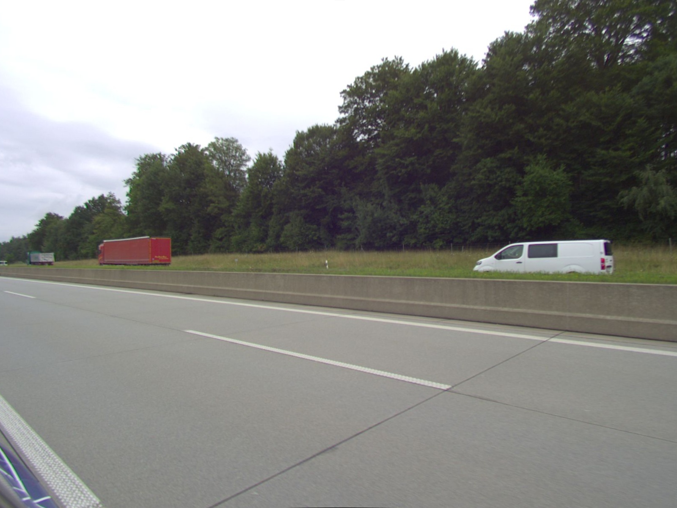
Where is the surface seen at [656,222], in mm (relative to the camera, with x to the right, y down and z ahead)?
(24479, -2326, 32250)

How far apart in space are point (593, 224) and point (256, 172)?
51526mm

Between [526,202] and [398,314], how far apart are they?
3065cm

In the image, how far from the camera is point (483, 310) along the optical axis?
955cm

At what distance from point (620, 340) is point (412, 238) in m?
41.8

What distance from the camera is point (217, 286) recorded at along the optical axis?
17.2 metres

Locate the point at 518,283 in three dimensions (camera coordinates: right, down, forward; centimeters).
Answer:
(392, 62, 914)

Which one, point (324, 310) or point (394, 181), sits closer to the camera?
point (324, 310)

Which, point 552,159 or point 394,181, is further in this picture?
point 394,181

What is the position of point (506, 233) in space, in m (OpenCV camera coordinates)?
(16.62, -1.94, 41.63)

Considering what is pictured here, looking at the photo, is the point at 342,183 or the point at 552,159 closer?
the point at 552,159

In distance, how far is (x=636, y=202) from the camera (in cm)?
3292

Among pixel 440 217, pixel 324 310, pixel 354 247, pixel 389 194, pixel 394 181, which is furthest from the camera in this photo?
pixel 354 247

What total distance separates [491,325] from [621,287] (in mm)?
2516

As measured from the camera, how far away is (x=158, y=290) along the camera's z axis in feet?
68.1

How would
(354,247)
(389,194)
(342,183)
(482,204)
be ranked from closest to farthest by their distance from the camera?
(482,204), (389,194), (354,247), (342,183)

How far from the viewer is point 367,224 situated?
166 feet

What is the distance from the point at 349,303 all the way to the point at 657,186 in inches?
1187

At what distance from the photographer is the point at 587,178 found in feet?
113

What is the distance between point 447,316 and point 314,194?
53.0 meters

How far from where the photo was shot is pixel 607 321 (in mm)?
7880

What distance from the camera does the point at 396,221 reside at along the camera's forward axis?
4855cm

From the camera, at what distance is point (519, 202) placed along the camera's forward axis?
122 ft
